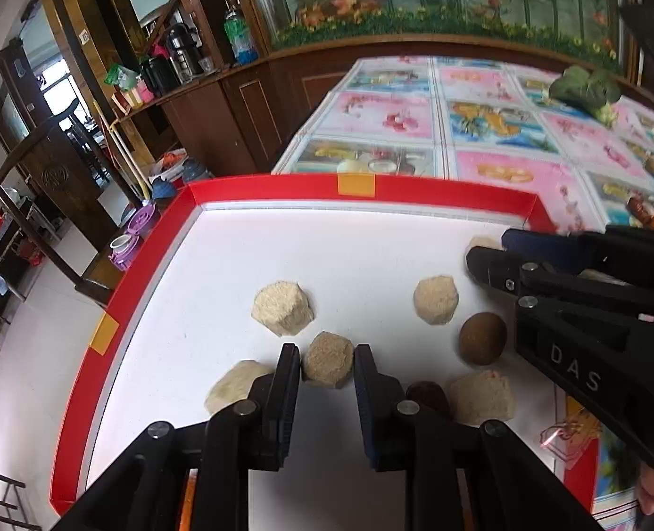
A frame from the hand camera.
Q: I need the actual distance from the point at column 230, row 371 to the dark date at column 428, row 395, not the on-screen one. (Unit: centimeters) A rough figure will do.
A: about 8 centimetres
Q: I need the actual distance from the round brown fruit at column 483, row 338 to the red-rimmed white tray at column 282, row 185, not the on-screen one. (Unit: centimeters) A rough figure will do.
A: about 15 centimetres
Q: I need the actual distance from the point at column 429, row 356 to the point at column 412, row 368, not the on-screen one. (Unit: centimeters) A rough figure will do.
A: about 1 centimetre
Q: I need the actual distance from the point at column 273, row 94 to the point at column 313, row 44, not the on-screen one. (Unit: centimeters) A rough figure will do.
A: about 31 centimetres
Q: I need the actual distance from the point at column 223, row 320 to the point at column 425, row 143, not the on-screen one. (Unit: centimeters) A rough figure will do.
A: about 23 centimetres
